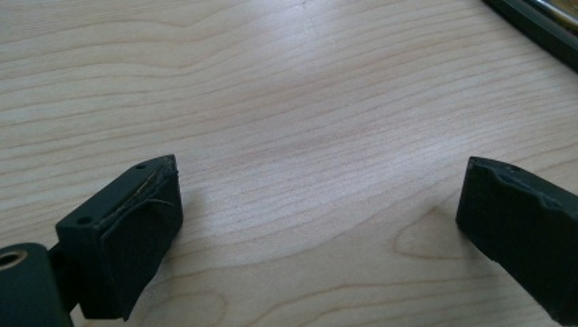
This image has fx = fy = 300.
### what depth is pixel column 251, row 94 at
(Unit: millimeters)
118

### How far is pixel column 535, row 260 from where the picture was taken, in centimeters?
6.3

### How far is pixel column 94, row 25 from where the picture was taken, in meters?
0.135

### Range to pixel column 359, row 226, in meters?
0.096

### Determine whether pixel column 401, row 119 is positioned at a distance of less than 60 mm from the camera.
no

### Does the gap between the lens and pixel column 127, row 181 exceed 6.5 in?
no

